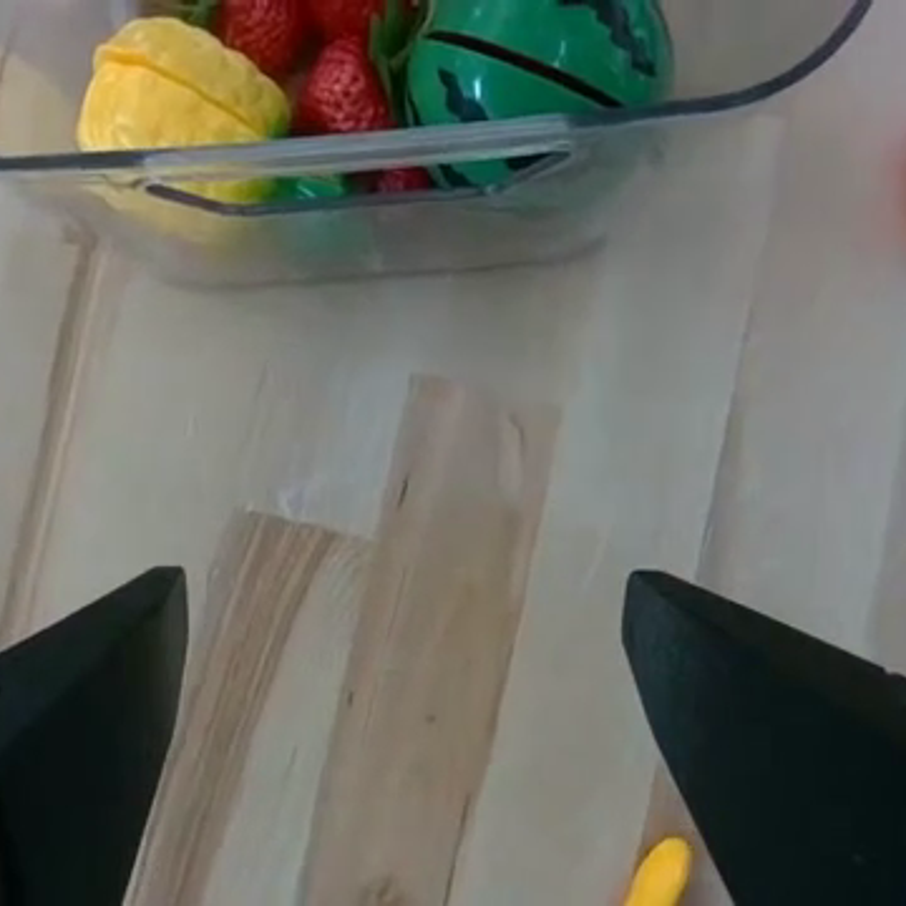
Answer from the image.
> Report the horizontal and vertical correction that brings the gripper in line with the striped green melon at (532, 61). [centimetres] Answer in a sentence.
You'd go 3.2 cm right and 7.6 cm up.
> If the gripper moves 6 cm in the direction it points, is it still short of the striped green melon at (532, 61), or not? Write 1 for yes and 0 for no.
1
